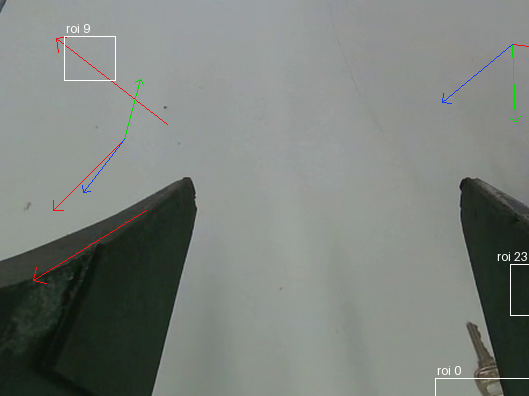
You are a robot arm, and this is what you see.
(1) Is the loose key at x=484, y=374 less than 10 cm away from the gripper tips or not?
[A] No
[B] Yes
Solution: A
